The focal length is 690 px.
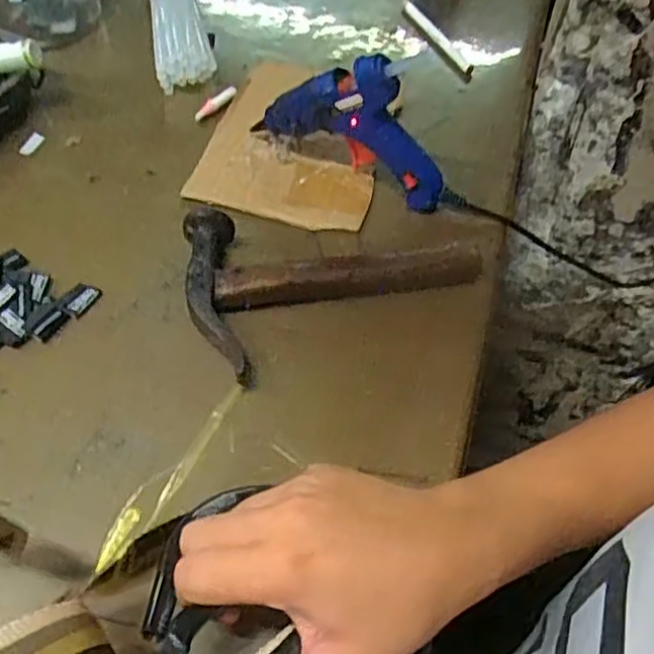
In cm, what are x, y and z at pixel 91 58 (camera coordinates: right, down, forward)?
(-19.3, -21.6, 59.0)

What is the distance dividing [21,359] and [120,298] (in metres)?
0.069

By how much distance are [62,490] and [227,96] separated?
33.1 centimetres

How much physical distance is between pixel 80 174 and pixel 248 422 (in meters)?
0.242

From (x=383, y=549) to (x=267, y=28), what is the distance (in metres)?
0.572

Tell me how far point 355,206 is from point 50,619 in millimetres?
346

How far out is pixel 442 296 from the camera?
0.448 m

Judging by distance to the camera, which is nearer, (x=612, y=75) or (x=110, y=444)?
(x=110, y=444)

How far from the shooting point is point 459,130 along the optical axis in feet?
2.002

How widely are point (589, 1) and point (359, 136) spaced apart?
187mm

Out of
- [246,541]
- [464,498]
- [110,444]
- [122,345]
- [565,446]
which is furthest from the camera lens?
[122,345]

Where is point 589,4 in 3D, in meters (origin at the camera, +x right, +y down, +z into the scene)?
(0.181, -0.219, 0.499)

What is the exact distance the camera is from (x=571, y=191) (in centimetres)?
57.4

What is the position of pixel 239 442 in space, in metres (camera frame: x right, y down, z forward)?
(-0.049, 0.065, 0.379)

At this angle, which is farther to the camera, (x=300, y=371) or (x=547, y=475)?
(x=300, y=371)

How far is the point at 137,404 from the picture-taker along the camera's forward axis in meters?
0.394

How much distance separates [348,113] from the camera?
18.27 inches

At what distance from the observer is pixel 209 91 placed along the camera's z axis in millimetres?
581

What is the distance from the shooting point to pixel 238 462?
37.0 centimetres

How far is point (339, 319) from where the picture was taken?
17.18 inches

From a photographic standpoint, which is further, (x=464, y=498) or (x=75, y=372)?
(x=75, y=372)

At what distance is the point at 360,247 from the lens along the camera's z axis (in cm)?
47.9

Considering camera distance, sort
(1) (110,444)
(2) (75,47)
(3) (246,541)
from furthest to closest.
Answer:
1. (2) (75,47)
2. (1) (110,444)
3. (3) (246,541)
